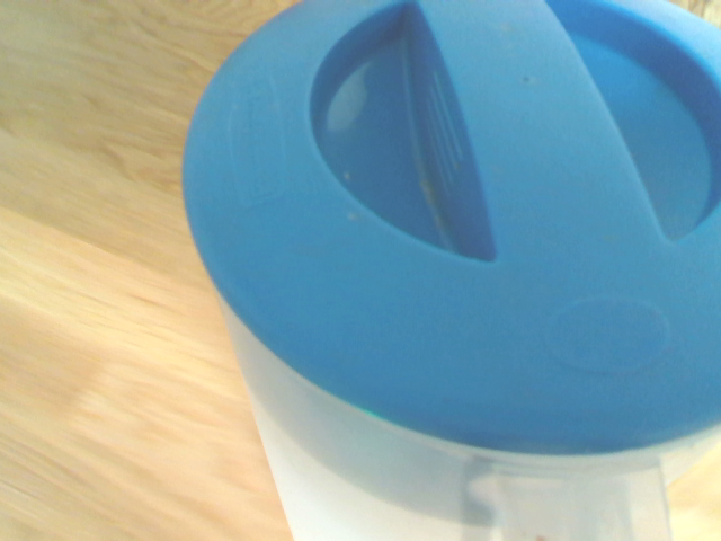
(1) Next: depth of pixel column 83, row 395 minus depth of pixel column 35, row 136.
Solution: around -73 mm
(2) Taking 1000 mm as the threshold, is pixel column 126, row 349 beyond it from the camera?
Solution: no
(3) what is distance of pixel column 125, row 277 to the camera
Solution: around 421 mm
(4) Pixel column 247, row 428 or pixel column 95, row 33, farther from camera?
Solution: pixel column 95, row 33
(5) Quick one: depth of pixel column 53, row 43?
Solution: around 495 mm
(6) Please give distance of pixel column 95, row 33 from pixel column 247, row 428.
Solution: around 312 mm
